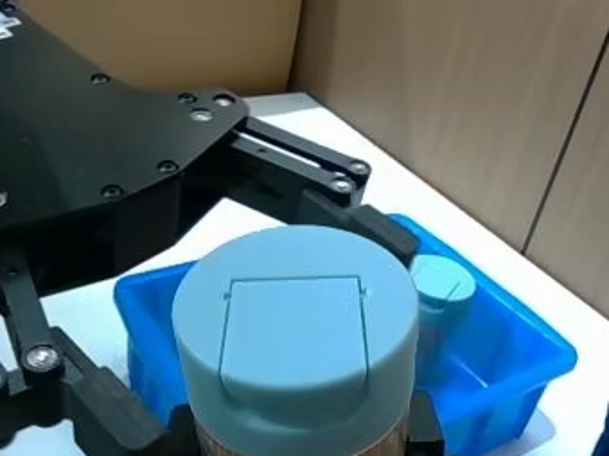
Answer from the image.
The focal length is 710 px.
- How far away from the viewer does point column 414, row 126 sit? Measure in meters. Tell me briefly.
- The distance between the lens and point column 414, row 126 is 0.758 m.
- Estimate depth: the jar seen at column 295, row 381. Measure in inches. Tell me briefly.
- From the lens, the jar seen at column 295, row 381 is about 4.6 in away.
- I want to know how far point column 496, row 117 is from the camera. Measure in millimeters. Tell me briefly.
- Point column 496, row 117 is at a depth of 665 mm.
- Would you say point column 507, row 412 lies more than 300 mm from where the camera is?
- Yes.
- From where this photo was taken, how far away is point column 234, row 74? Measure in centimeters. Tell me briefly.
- The depth of point column 234, row 74 is 86.3 cm.
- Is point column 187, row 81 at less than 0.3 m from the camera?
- No.
